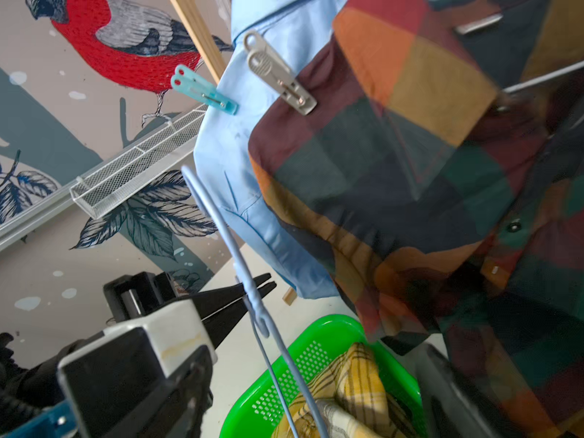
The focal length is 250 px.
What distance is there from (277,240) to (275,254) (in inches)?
0.84

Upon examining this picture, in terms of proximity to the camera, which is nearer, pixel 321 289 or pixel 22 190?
pixel 321 289

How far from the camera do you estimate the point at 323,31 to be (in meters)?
0.203

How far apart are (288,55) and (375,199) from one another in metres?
0.138

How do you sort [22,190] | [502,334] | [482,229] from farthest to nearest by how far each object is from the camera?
[22,190] > [502,334] > [482,229]

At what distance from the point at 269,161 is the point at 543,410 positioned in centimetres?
39.8

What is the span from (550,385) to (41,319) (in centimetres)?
90.0

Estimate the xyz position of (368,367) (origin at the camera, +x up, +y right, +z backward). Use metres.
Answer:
(-0.171, 0.096, -0.298)

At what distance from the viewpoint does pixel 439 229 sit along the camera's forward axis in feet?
0.729

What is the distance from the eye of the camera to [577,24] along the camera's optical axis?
0.136 m

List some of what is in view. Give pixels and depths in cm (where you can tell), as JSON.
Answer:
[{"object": "hanger", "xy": [226, 235]}, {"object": "teal clothespin", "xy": [203, 95], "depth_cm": 22.8}, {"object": "grey clothespin", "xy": [283, 75], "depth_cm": 14.8}]

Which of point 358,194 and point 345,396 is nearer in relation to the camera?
point 358,194

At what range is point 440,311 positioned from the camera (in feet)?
1.138

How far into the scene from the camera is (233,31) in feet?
0.688

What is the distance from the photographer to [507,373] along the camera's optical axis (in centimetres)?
29.5

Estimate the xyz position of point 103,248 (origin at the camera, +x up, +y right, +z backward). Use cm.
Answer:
(-6.4, -44.4, -62.8)

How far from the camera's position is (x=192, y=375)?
0.085 meters

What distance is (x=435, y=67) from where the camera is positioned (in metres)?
0.124
